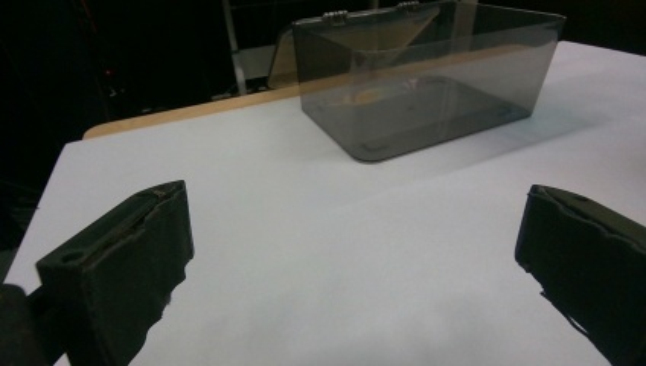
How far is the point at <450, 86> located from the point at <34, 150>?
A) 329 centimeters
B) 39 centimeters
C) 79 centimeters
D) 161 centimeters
D) 161 centimeters
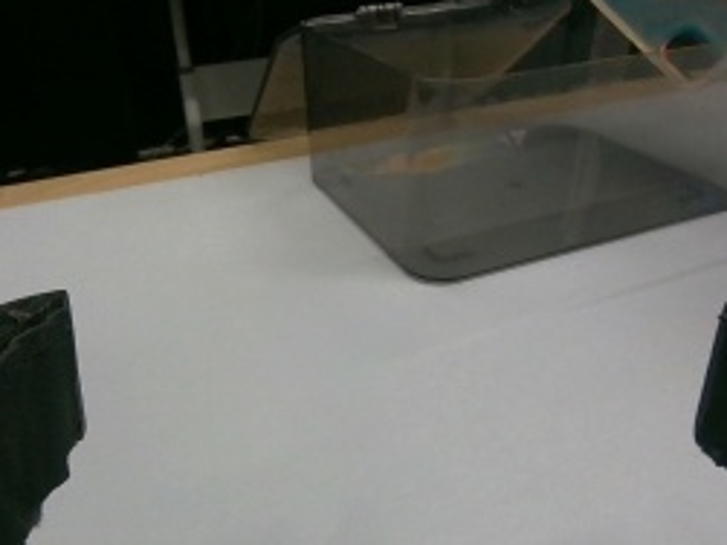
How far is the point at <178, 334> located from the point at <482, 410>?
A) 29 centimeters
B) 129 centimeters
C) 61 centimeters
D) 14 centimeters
D) 14 centimeters
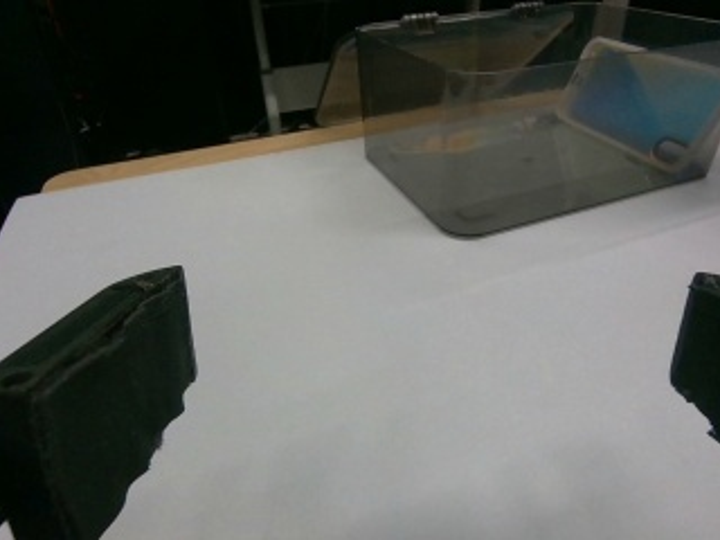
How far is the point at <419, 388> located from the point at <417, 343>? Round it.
3 centimeters.
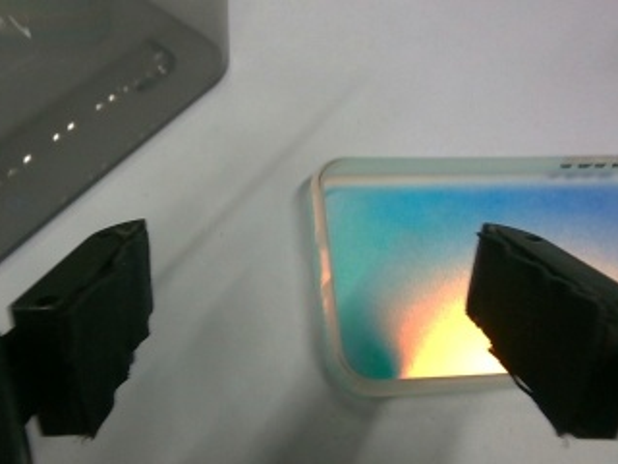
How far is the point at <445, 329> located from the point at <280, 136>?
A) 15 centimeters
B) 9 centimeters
B) 9 centimeters
